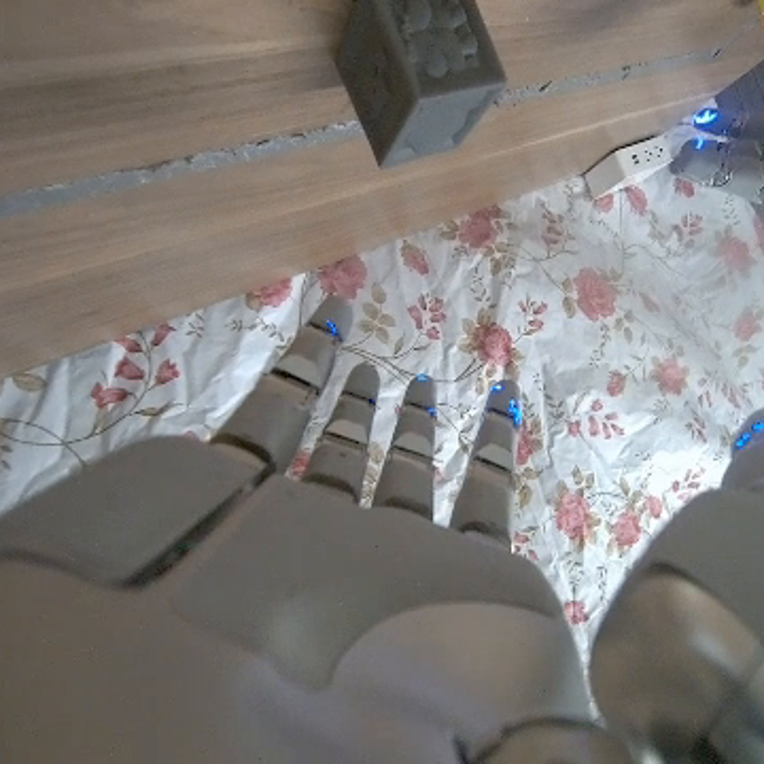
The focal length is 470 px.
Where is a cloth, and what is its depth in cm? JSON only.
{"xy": [622, 300], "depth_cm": 72.7}
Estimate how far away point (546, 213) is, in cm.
72.4
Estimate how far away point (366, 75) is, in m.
0.22
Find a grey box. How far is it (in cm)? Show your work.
Pixel: (419, 66)
Edge pixels: (351, 96), (488, 38)
Size in the image = sqrt((488 - 351)^2 + (96 - 38)^2) = 149 px
Actual size ≈ 7.0 cm
Depth = focal length * actual size / size in the image = 470 * 7.0 / 149 = 22.1 cm
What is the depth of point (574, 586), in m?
0.62
